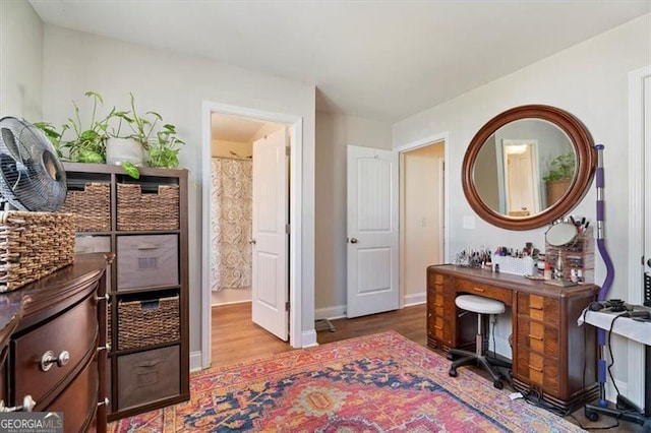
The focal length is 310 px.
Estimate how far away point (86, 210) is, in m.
1.827
